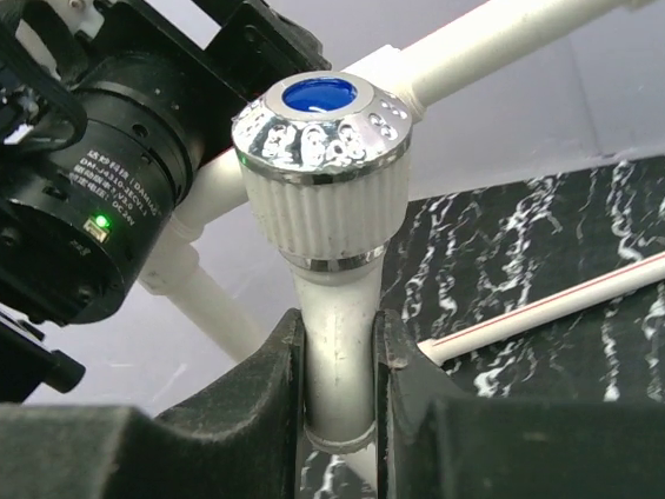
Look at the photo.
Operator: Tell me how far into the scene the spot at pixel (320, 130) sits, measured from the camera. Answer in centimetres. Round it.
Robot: 10
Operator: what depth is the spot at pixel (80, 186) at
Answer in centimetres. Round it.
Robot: 17
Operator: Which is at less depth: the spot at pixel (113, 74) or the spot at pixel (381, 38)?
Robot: spot at pixel (113, 74)
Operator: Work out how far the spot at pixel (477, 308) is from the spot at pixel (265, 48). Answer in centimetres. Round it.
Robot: 47
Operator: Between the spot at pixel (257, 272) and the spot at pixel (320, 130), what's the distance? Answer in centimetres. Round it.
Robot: 64
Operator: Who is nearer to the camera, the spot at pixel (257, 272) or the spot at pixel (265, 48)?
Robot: spot at pixel (265, 48)
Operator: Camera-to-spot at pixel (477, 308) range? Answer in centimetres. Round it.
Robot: 61
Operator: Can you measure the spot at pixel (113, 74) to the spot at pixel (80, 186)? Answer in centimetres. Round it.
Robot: 6
